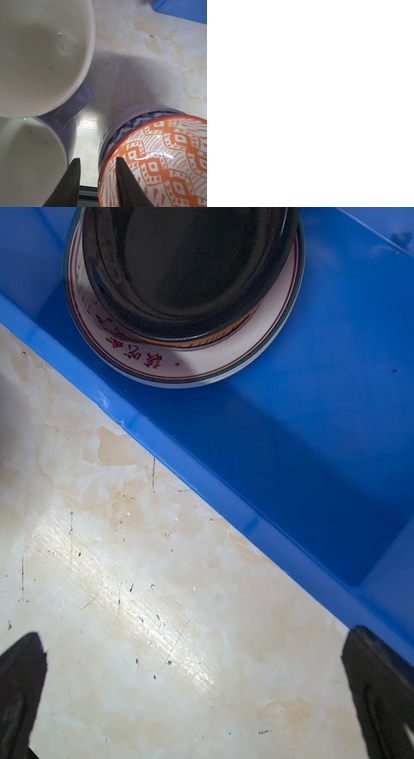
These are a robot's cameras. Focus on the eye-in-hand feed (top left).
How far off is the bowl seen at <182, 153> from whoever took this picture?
The depth is 14.1 cm.
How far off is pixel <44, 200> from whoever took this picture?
The depth is 10.4 cm.
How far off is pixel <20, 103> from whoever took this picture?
The depth is 6.7 cm.
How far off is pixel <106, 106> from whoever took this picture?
The depth is 17.0 cm.
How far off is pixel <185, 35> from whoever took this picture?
The depth is 15.9 cm.
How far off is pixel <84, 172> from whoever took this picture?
The depth is 19.1 cm.
